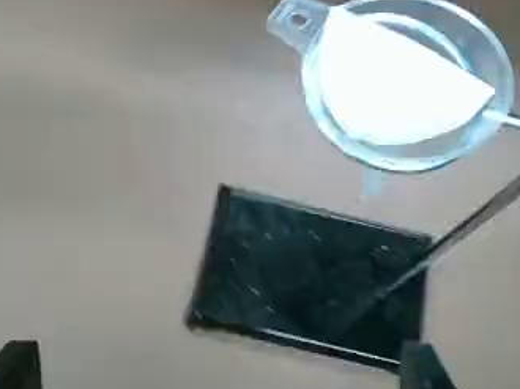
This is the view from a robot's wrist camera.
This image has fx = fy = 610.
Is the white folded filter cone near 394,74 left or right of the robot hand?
Right

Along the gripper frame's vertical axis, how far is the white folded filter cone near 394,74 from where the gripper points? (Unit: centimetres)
Up 7.0 centimetres

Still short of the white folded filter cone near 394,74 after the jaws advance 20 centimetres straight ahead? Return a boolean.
False

